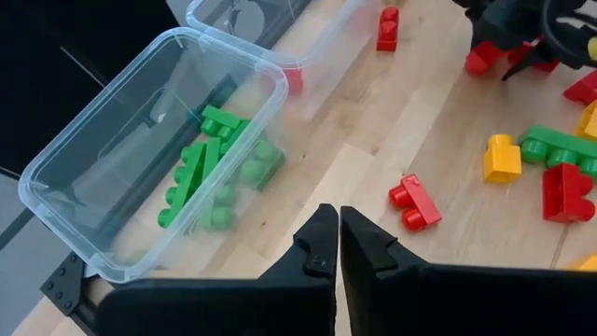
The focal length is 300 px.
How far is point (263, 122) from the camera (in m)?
0.295
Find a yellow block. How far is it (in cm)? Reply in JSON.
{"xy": [502, 166], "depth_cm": 35.7}
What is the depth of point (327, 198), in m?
0.405
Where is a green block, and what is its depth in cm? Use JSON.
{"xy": [554, 147], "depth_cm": 36.1}
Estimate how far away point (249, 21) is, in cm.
46.1
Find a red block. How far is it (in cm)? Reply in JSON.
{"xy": [566, 185], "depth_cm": 33.8}
